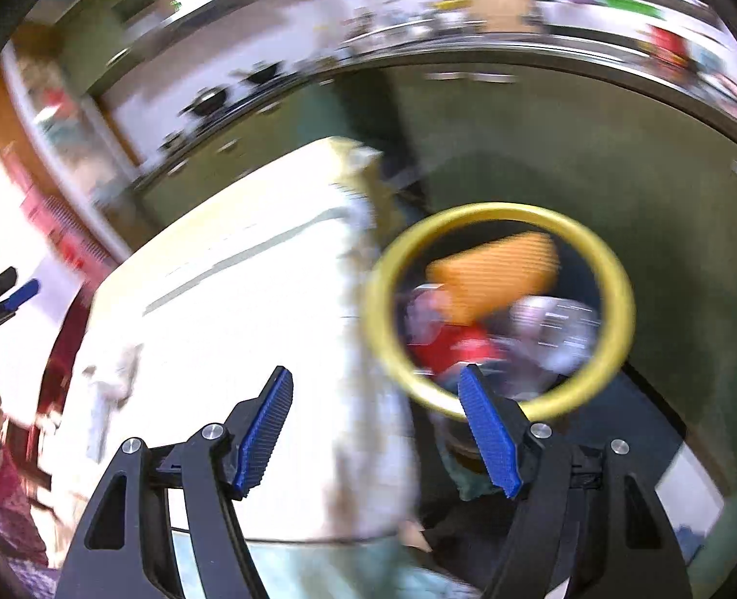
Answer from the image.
Operator: Looking at this photo, what's the depth of the surface at 161,459? Reply in plain English.
Robot: Relative to the camera, the surface at 161,459 sits at a depth of 6.4 centimetres.
Operator: Looking at this photo, what's the depth of the surface at 411,380? Reply in plain English.
Robot: Relative to the camera, the surface at 411,380 sits at a depth of 21.2 centimetres.
Operator: Looking at this photo, what's the depth of the surface at 245,134? Reply in plain English.
Robot: Relative to the camera, the surface at 245,134 sits at a depth of 145.6 centimetres.
Operator: Looking at this photo, what's the depth of the surface at 282,322? Reply in plain English.
Robot: Relative to the camera, the surface at 282,322 sits at a depth of 22.9 centimetres.
Operator: Looking at this photo, what's the depth of the surface at 247,54? Reply in plain English.
Robot: Relative to the camera, the surface at 247,54 sits at a depth of 145.9 centimetres.
Operator: Looking at this photo, what's the depth of the surface at 399,190? Reply in plain English.
Robot: Relative to the camera, the surface at 399,190 sits at a depth of 150.0 centimetres.
Operator: Give me the range from the camera to the surface at 320,247. Reply in plain English.
Robot: The surface at 320,247 lies at roughly 27.3 centimetres from the camera.
